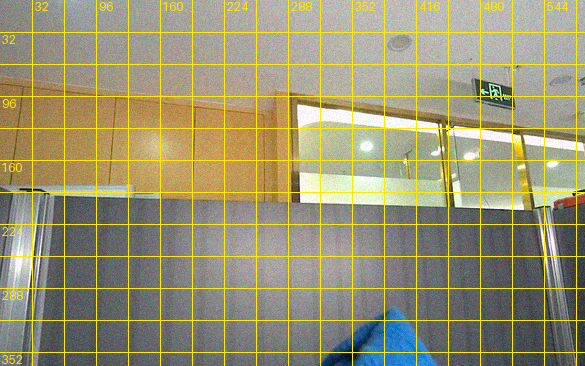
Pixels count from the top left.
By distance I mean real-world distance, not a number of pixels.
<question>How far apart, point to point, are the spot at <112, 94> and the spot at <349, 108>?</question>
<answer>About 1.41m</answer>
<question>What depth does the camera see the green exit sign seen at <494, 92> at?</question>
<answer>About 1.79m</answer>
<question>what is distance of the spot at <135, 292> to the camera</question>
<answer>About 0.55m</answer>
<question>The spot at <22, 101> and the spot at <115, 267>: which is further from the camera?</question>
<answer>The spot at <22, 101></answer>
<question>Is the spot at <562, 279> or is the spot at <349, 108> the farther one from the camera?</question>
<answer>The spot at <349, 108></answer>
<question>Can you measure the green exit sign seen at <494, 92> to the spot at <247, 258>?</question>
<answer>About 1.92m</answer>
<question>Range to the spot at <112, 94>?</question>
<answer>About 1.91m</answer>
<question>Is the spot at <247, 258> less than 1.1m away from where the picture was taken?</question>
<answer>Yes</answer>
